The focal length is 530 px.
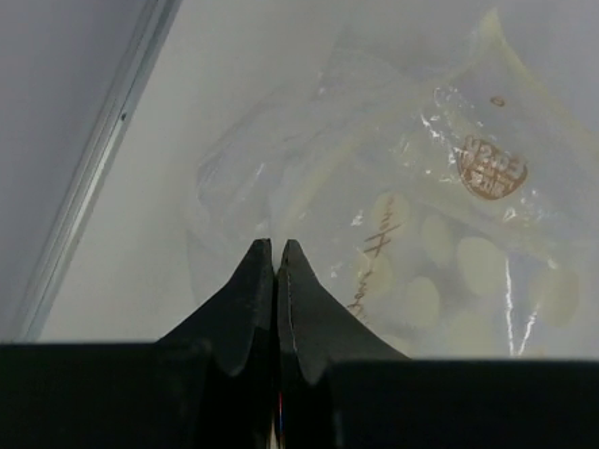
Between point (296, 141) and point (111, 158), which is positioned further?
point (111, 158)

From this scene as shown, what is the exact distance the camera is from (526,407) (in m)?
0.03

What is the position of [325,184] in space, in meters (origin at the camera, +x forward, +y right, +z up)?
(0.358, 0.017, 0.027)

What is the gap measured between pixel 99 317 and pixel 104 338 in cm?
1.9

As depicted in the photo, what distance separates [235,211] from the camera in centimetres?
38.5

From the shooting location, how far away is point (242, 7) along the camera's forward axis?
40.2 cm

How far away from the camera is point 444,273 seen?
328 mm

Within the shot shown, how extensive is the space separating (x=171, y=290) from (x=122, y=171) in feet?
0.37

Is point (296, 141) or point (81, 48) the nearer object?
point (296, 141)

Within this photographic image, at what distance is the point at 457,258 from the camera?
324 mm

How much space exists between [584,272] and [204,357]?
12.17 inches

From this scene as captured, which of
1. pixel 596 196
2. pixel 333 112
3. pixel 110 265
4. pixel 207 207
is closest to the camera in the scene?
pixel 596 196

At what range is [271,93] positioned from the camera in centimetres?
38.9

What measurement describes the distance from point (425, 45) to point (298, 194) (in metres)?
0.13

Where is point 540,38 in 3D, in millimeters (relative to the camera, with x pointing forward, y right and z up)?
(320, 147, 114)

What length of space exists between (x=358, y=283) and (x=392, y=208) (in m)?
0.05

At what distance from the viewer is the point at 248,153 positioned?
386 millimetres

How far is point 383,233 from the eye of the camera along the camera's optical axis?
34.2 centimetres

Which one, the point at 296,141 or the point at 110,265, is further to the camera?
the point at 110,265

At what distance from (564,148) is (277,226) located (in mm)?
185

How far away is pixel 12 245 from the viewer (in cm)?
48.7

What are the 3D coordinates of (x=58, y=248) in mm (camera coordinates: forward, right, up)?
(467, -217, -21)

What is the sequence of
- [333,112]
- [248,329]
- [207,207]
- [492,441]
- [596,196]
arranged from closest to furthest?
[492,441] → [248,329] → [596,196] → [333,112] → [207,207]
